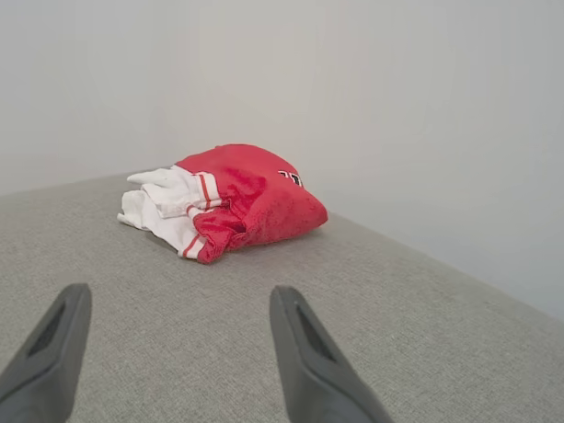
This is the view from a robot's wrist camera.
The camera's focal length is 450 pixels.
Distance from the spot at [515, 290] to the garment at [226, 199]? around 39.4 centimetres
Estimate, in the real 3D scene, the distance from the spot at [216, 202] to the spot at [129, 17]. around 69.5 centimetres
Estimate how far from the lens the garment at [226, 199] is. around 42.1 centimetres
Depth estimate for the spot at [478, 218], please. around 62.3 centimetres
